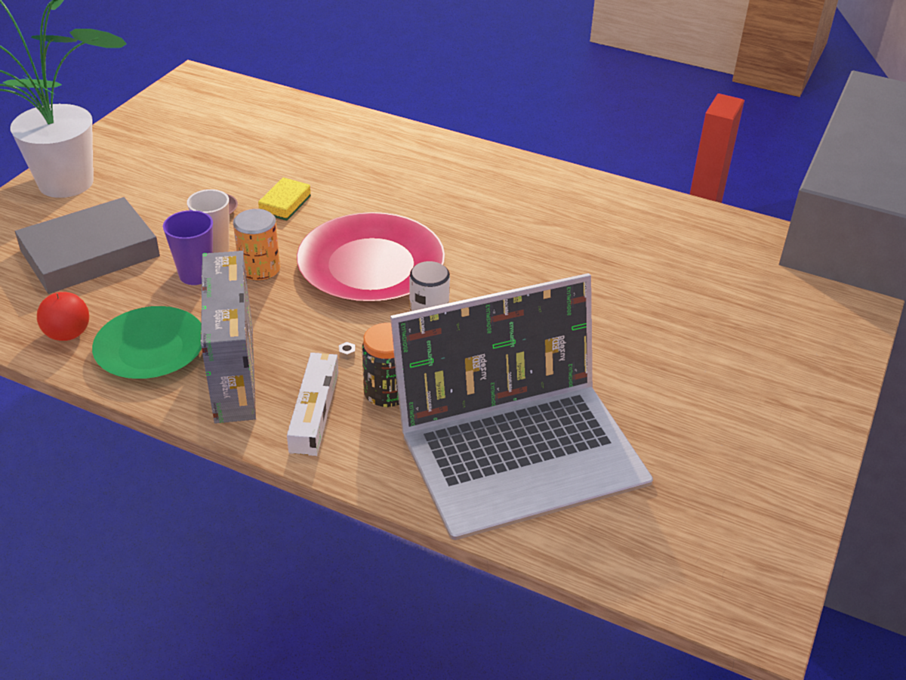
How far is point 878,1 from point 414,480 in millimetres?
3841

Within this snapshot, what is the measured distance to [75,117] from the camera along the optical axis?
82.92 inches

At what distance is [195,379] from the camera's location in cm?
175.7

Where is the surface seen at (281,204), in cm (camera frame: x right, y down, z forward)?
(-32.8, -25.9, 208.9)

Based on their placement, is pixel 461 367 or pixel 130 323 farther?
pixel 130 323

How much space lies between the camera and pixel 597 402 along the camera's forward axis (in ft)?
5.654

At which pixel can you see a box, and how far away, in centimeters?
[312, 404], 166.4 centimeters

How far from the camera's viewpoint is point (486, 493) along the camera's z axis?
1575mm

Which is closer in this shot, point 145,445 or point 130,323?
point 130,323

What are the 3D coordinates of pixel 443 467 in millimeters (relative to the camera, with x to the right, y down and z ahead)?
(-14, 187, 1612)

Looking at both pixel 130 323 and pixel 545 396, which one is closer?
pixel 545 396

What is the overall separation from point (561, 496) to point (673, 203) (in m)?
0.828

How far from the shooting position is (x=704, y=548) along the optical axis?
152.4 centimetres

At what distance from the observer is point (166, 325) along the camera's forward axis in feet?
6.056

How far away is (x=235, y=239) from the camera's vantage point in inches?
75.23

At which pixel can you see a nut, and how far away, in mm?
(345, 353), 1794 mm

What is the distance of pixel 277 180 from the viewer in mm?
2200

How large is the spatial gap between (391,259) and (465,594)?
0.900 metres

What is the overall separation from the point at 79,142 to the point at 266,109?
0.473 metres
